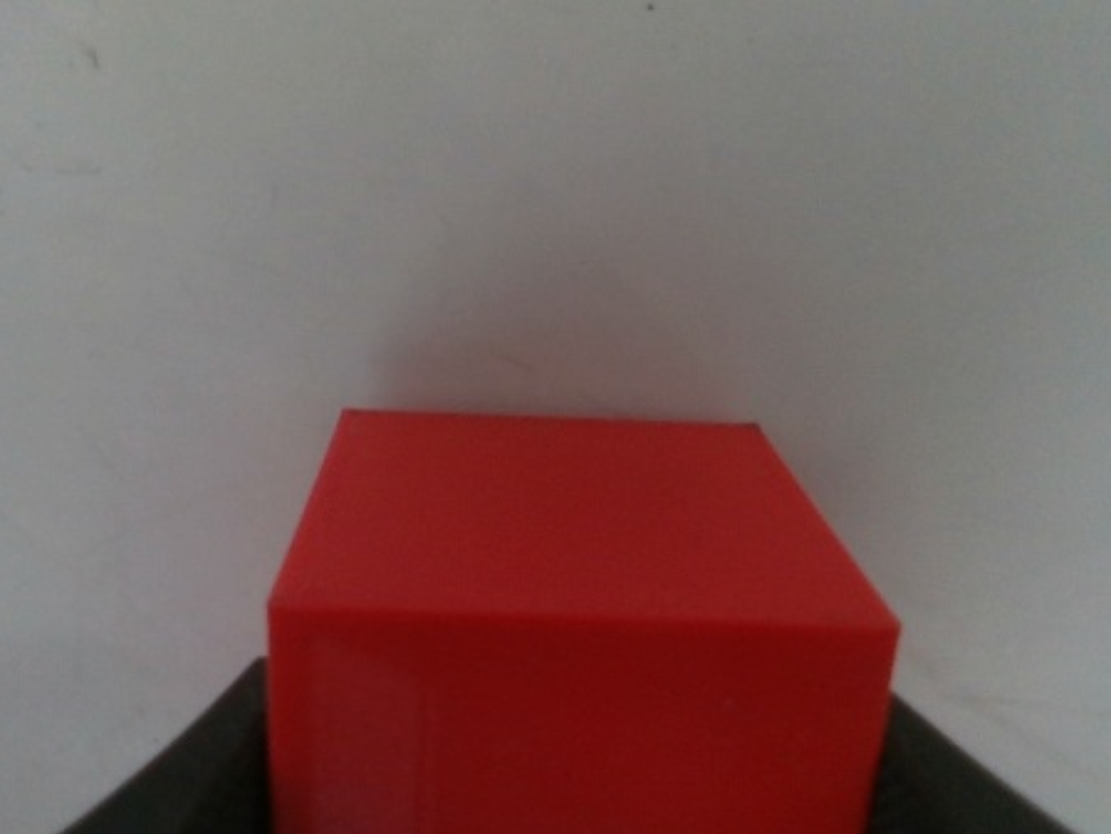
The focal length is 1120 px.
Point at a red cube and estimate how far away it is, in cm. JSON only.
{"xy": [575, 657], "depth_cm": 9.0}
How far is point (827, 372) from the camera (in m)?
0.138
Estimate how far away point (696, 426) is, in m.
0.141
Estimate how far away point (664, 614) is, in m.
0.091
